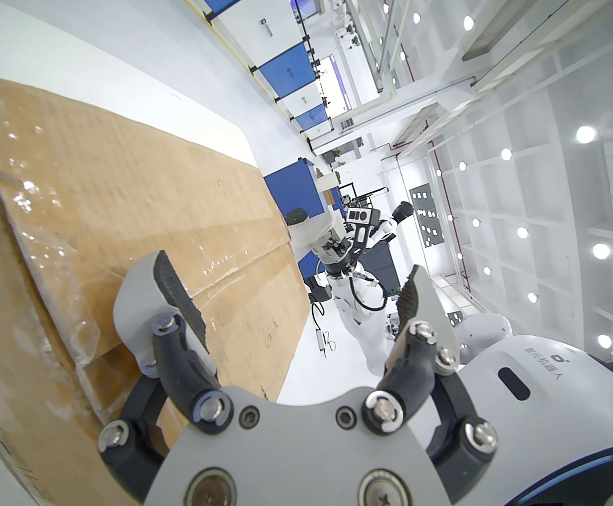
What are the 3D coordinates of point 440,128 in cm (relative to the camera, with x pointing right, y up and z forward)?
(385.7, 357.2, 599.4)

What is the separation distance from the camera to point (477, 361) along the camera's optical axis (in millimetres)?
428

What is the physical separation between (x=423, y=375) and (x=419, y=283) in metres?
0.046

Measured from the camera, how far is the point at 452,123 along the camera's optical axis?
5828mm

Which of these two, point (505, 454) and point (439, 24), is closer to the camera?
point (505, 454)

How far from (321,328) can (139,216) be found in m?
3.239

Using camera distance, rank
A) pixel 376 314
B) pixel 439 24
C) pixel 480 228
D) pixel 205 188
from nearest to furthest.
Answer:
pixel 205 188 < pixel 376 314 < pixel 439 24 < pixel 480 228

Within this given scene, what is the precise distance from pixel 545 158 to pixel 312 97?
4735 mm

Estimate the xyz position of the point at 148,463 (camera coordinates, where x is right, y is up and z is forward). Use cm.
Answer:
(-4.2, -5.7, 6.0)

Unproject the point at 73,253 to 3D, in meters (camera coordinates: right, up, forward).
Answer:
(-0.094, 0.003, 0.090)

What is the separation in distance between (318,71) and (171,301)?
5.869 metres

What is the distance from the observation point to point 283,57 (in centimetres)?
374.6

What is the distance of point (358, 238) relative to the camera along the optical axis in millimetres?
471

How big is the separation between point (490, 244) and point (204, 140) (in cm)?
750.3

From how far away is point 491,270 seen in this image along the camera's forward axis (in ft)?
19.842

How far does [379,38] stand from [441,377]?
8150mm

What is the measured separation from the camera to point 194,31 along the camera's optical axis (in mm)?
2243

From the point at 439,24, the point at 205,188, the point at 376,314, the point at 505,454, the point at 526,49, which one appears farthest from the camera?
the point at 439,24

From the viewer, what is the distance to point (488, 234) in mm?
5800

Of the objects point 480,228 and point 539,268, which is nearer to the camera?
point 539,268

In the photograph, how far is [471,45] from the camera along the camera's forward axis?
12.711 ft

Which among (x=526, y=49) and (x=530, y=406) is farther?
(x=526, y=49)

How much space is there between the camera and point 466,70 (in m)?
4.426
